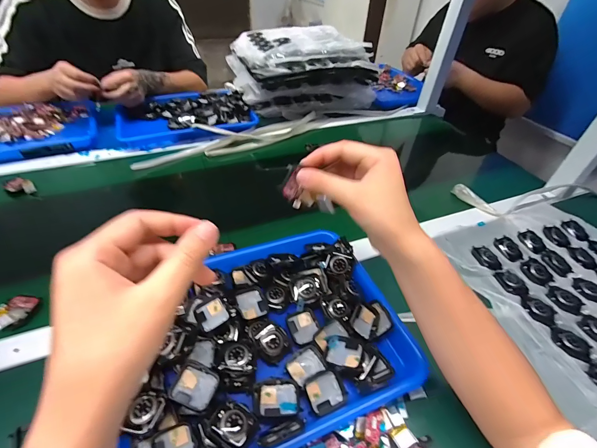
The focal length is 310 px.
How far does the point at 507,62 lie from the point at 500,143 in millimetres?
265

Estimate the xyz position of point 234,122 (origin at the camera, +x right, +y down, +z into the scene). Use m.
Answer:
(-0.159, -0.254, 0.772)

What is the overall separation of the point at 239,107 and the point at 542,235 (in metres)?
0.702

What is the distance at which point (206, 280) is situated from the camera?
0.201 metres

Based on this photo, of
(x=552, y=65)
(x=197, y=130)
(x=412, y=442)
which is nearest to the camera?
(x=412, y=442)

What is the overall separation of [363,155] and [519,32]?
3.533ft

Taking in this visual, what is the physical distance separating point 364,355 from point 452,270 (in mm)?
139

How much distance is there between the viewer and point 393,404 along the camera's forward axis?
336 millimetres

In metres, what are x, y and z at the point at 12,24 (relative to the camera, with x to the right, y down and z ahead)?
(-0.743, -0.519, 0.804)

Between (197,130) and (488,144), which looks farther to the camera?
(488,144)

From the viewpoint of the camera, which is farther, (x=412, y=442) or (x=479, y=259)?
(x=479, y=259)

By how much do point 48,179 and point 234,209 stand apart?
0.553 meters

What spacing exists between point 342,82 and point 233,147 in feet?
1.199

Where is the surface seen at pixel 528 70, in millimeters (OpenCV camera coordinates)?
(741, -495, 1000)

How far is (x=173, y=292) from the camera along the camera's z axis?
0.168m

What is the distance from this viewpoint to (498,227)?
0.536 metres

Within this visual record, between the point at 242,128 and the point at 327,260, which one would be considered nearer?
the point at 327,260

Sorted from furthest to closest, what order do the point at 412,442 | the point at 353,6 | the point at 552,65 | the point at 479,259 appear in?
1. the point at 353,6
2. the point at 552,65
3. the point at 479,259
4. the point at 412,442

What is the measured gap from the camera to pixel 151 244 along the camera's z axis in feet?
0.644

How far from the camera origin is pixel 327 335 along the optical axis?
0.368 metres

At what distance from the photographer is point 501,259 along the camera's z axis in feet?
1.606

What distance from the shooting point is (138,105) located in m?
0.786

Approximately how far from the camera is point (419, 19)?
1529 mm
